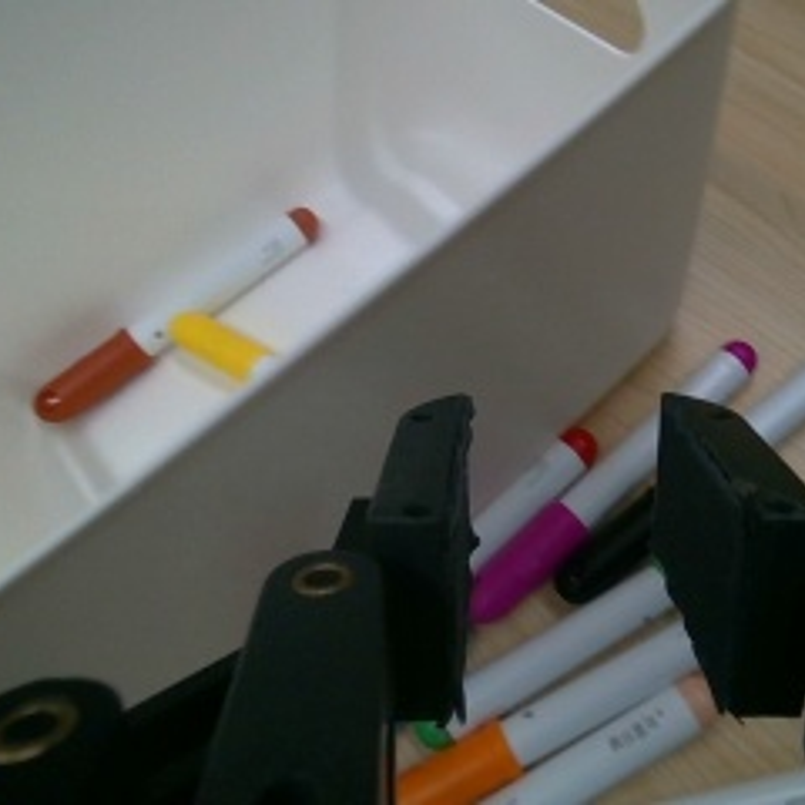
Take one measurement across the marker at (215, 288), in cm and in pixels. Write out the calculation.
Actual size: about 13.0 cm
Endpoints: (42, 415), (313, 218)
Apparent size = sqrt((313 - 42)^2 + (415 - 218)^2) = 335 px
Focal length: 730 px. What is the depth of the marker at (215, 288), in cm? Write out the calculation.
Distance = focal length * actual size / apparent size = 730 * 13.0 / 335 = 28.3 cm
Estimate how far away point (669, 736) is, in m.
0.21
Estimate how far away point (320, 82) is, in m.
0.29
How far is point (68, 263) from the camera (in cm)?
26.9
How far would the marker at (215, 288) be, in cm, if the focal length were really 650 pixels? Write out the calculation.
Distance = focal length * actual size / apparent size = 650 * 13.0 / 335 = 25.2 cm
